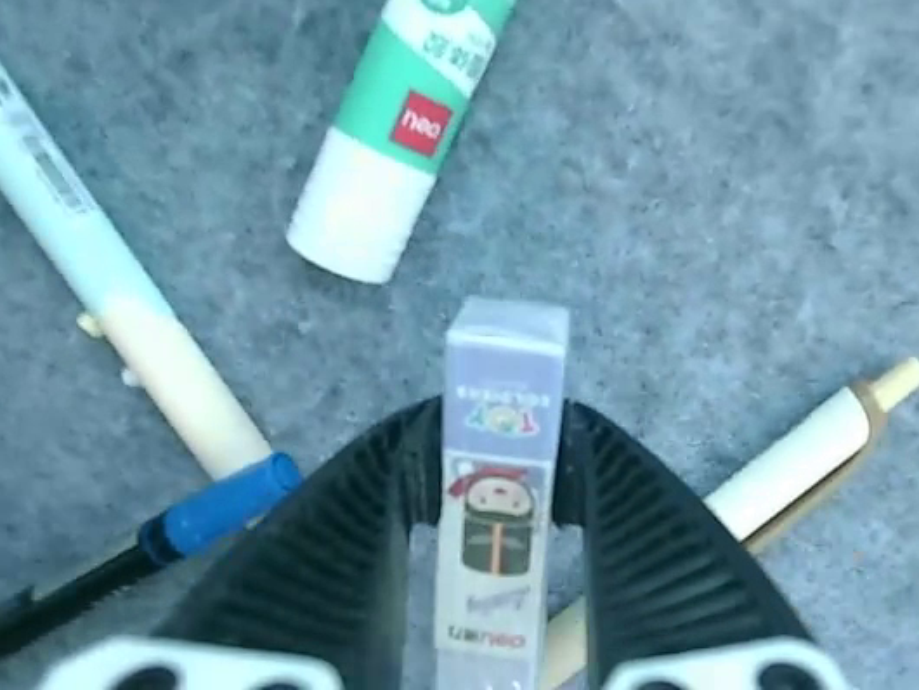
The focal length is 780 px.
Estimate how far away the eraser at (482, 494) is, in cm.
11.4
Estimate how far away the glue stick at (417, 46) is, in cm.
12.7
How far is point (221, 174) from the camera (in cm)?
14.8
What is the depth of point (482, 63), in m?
0.132
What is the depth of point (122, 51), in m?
0.144
